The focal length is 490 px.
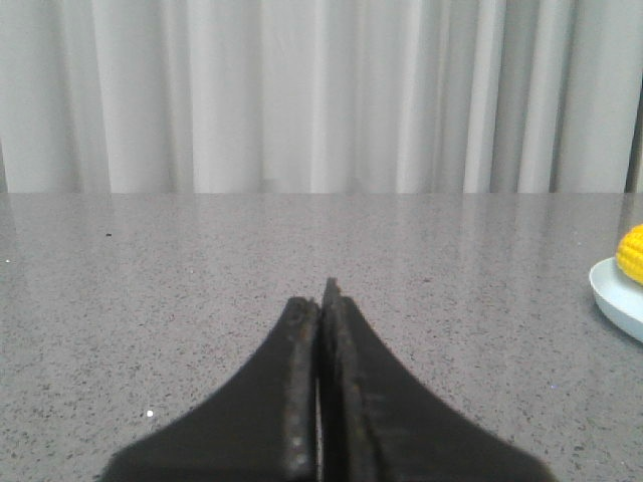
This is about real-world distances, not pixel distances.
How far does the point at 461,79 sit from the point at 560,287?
1.329 feet

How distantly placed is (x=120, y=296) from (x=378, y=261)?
233 mm

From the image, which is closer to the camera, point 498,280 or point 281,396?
point 281,396

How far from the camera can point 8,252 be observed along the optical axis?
51.0 cm

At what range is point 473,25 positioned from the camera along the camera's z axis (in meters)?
0.705

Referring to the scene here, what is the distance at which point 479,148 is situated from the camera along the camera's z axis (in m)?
0.740

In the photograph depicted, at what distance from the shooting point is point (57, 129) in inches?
29.14

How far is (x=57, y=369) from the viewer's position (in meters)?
0.305

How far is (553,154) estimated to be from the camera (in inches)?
30.07

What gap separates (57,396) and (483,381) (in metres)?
0.244

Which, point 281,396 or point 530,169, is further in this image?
point 530,169

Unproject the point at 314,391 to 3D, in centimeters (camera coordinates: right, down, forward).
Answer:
(-0.1, 3.0, 8.5)

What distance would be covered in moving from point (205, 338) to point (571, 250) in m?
0.381

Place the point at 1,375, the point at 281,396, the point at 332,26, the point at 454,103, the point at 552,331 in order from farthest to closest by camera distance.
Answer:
1. the point at 454,103
2. the point at 332,26
3. the point at 552,331
4. the point at 1,375
5. the point at 281,396

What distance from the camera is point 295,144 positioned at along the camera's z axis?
74.7 cm

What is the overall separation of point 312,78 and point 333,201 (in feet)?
0.585

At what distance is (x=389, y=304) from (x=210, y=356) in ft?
0.474

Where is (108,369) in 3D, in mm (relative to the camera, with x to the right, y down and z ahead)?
(-132, 92, 305)

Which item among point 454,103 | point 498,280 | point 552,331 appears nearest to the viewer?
point 552,331

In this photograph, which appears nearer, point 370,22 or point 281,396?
point 281,396

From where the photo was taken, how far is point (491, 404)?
0.271 meters

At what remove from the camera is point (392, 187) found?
767mm

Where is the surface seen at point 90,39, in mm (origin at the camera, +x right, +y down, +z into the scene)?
(-324, -251, 695)
